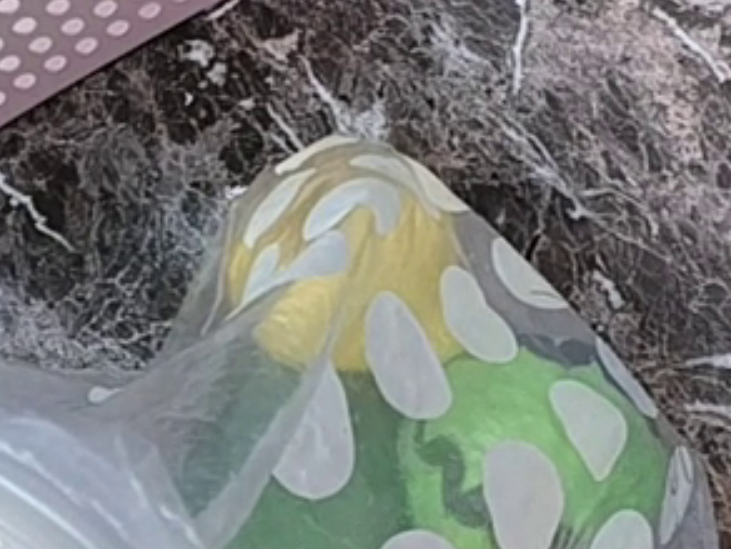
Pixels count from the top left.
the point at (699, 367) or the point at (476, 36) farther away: point at (476, 36)
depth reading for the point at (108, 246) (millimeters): 326
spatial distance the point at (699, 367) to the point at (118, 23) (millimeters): 259
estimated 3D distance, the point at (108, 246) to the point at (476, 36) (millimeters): 171
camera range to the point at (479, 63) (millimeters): 336
